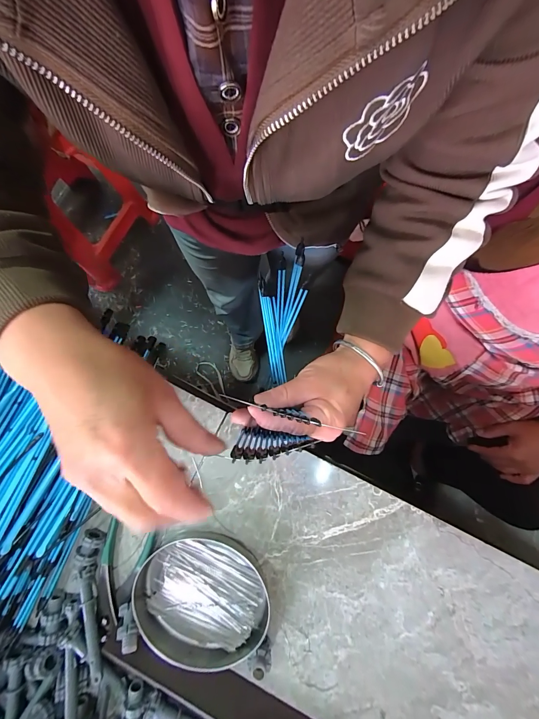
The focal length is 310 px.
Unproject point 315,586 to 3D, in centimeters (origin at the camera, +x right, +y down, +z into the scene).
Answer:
(5.0, 24.4, 32.8)

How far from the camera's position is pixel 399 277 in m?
0.259

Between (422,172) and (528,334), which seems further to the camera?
(528,334)

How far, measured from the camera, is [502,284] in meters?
0.357

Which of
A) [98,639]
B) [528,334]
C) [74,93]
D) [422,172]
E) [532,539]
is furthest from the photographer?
[532,539]

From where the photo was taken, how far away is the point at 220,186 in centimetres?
23.3

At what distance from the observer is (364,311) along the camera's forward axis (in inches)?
11.48

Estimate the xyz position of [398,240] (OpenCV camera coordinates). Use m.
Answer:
(0.110, -0.102, 0.262)

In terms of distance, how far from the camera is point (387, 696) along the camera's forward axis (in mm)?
310

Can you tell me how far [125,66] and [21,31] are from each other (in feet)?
0.124

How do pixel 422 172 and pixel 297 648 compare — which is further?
pixel 297 648

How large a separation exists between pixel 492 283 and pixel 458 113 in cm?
24.0

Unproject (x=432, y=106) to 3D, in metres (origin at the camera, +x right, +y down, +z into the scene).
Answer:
(0.097, -0.150, 0.181)

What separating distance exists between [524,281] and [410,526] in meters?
0.294

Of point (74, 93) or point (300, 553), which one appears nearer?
point (74, 93)

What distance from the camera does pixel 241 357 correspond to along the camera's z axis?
109.9 centimetres

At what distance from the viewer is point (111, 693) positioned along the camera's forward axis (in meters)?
0.318

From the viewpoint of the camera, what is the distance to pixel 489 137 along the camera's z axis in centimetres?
20.4

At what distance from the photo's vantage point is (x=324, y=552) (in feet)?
1.094

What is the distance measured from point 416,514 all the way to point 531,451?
32.5 cm

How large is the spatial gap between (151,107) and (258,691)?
0.500 m

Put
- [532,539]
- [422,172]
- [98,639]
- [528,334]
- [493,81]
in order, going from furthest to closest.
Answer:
[532,539] → [528,334] → [98,639] → [422,172] → [493,81]

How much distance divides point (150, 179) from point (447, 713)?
56.4cm
